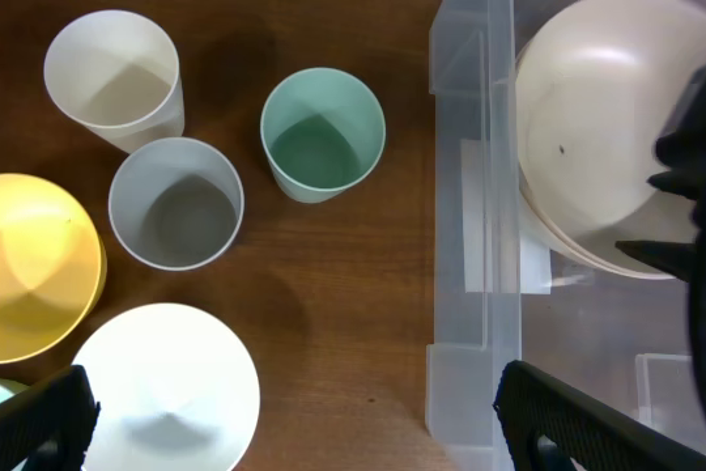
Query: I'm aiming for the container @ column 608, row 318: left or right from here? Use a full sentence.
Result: In this image, the container @ column 608, row 318 sits on the gripper's right.
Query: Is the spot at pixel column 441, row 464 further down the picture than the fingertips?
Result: Yes.
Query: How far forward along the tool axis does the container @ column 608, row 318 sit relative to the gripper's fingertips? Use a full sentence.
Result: The forward distance from the fingertips along the gripper's axis to the container @ column 608, row 318 is 20.6 centimeters.
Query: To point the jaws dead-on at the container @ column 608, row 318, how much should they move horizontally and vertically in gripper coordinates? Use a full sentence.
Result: The sideways and vertical offset from the gripper's axis to the container @ column 608, row 318 is 24.9 centimeters right and 13.7 centimeters down.
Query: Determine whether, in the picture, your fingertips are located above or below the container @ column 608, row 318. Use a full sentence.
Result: The fingertips appear below the container @ column 608, row 318 in the picture.
